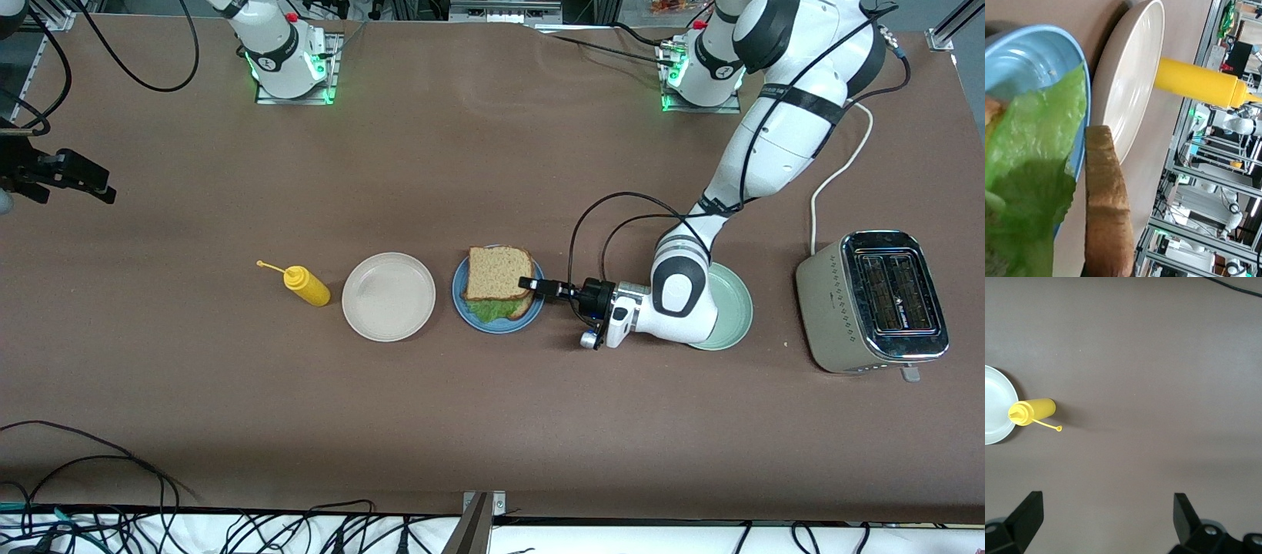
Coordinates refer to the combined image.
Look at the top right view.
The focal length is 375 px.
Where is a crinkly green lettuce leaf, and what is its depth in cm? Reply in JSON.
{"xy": [1029, 184], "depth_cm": 18.6}
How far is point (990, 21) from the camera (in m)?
0.188
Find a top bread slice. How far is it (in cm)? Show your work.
Pixel: (1107, 214)
Edges: (1085, 246), (1133, 246)
Apparent size = 1133 − 1085 = 48 px
Real size ≈ 1.7 cm
Distance from the camera = focal length × real size ÷ apparent size = 375 × 1.7 ÷ 48 = 13.3 cm
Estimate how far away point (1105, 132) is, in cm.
20.2
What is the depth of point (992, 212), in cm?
19.5
